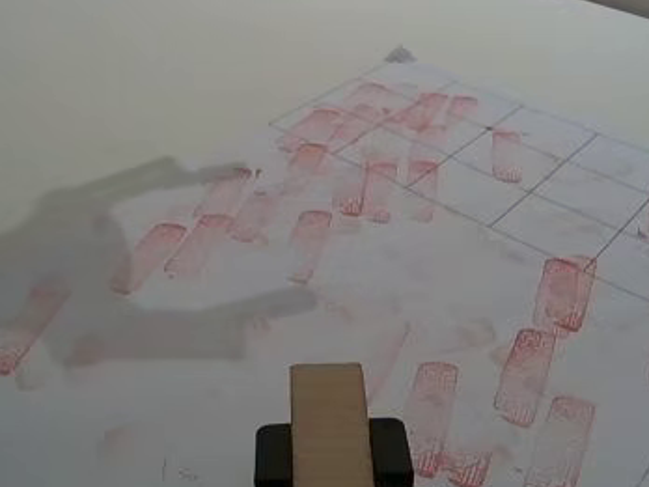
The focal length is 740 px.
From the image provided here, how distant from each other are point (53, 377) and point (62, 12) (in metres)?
0.290

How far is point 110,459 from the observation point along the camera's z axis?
0.194 meters

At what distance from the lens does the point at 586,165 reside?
317mm

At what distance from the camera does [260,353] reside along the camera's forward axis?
0.225 m

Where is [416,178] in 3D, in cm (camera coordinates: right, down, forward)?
(3.8, -2.7, 30.4)

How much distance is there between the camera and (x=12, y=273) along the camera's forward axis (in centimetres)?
25.0

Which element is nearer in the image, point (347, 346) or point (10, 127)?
point (347, 346)

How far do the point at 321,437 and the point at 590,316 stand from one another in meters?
0.122

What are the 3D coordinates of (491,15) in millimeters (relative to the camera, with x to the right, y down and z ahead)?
(98, -134, 437)

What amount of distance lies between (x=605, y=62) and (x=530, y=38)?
0.144 feet

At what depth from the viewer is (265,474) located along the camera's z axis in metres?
0.155

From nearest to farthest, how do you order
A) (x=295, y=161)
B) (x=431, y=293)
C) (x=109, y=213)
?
(x=431, y=293) < (x=109, y=213) < (x=295, y=161)

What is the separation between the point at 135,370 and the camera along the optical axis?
218mm

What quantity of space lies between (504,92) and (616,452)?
0.686ft

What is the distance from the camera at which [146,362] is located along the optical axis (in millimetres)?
221

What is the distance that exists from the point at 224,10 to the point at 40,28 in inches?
4.17

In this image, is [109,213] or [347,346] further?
[109,213]

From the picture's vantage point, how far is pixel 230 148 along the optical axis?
31.8 cm

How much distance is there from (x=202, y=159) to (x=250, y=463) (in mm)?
153

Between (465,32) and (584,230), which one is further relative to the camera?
(465,32)

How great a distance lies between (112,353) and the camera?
22.3 cm

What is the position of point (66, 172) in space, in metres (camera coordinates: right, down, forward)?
(-0.106, -0.029, 0.300)

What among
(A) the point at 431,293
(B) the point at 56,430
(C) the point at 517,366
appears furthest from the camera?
(A) the point at 431,293
